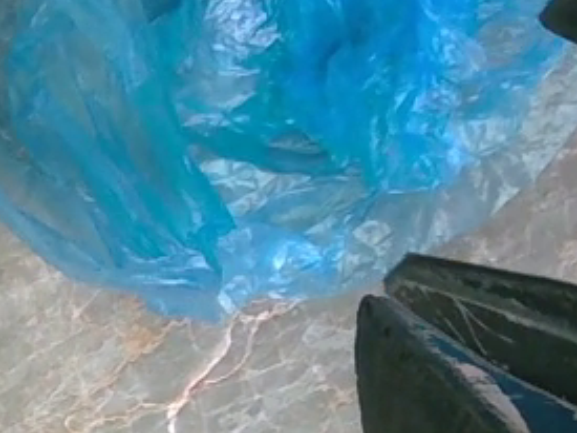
Question: Can you tell how far the surface at (437, 337) is from the camera in cm?
Answer: 12.9 cm

Question: Can you tell how far the surface at (366, 11) is from the camera in cm?
Answer: 26.2 cm

Question: Can you tell how far the surface at (5, 223) is from the camera in cm?
Answer: 25.0 cm

Question: Can you tell how far the surface at (233, 333) is from the camera in cm?
Answer: 30.3 cm

Question: Can you tell how far the surface at (391, 200) is from the camera in cm?
Answer: 30.6 cm

